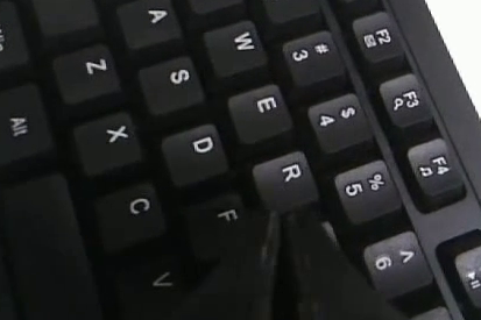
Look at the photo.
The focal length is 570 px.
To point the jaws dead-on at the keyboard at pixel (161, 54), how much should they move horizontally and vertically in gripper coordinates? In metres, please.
It's 0.03 metres left and 0.04 metres up.
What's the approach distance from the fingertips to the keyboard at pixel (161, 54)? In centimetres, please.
Something like 5 centimetres.
